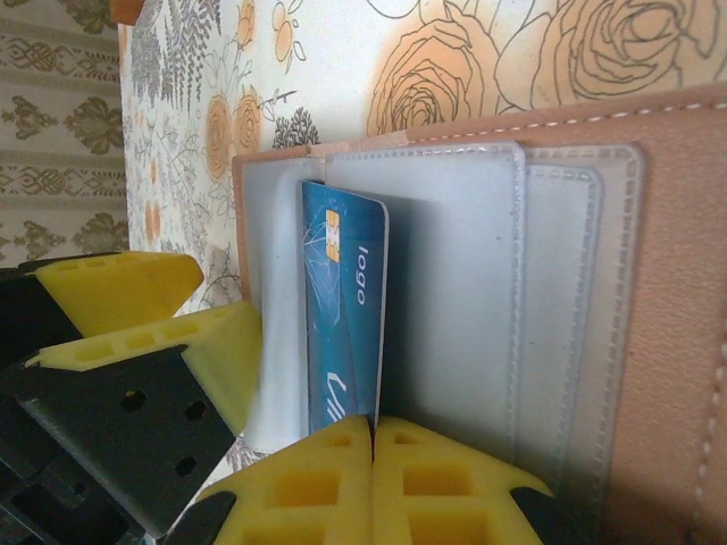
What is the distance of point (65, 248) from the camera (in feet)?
1.772

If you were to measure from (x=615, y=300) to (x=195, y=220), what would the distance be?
23.7 centimetres

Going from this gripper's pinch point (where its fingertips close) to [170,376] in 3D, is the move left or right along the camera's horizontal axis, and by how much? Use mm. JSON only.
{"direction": "left", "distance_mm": 54}

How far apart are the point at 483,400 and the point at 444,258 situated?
0.089 feet

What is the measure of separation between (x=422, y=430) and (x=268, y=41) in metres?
0.141

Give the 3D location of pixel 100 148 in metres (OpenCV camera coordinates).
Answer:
(-0.333, -0.155, 0.549)

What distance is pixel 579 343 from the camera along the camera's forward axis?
66mm

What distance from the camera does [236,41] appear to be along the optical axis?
18.1 cm

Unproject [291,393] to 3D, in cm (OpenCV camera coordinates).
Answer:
(-2.5, 4.0, 14.5)

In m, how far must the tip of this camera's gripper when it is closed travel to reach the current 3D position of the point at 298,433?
0.058

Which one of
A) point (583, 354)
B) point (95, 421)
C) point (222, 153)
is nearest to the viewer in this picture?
point (583, 354)

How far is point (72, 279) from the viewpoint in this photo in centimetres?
18.0

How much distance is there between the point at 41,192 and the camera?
521 millimetres

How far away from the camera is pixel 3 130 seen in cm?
49.6

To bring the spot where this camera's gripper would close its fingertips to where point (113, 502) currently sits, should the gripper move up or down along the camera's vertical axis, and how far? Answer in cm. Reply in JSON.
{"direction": "down", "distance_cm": 2.8}

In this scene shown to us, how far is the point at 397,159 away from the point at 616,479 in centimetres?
6.9

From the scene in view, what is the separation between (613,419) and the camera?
63mm

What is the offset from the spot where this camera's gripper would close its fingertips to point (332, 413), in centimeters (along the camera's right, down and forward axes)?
(-1.0, 0.0, 1.8)

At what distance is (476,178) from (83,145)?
605mm

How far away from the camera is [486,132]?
7.7 cm

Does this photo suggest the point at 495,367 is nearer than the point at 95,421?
Yes

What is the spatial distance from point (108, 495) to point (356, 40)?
0.454 ft

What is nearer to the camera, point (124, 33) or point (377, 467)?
point (377, 467)

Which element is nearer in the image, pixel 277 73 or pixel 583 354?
pixel 583 354

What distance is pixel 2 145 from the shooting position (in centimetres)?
49.7

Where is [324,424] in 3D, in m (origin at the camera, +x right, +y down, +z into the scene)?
(-0.011, 0.040, 0.116)

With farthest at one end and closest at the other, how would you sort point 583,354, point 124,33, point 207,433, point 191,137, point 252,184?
point 124,33 > point 191,137 > point 252,184 > point 207,433 > point 583,354
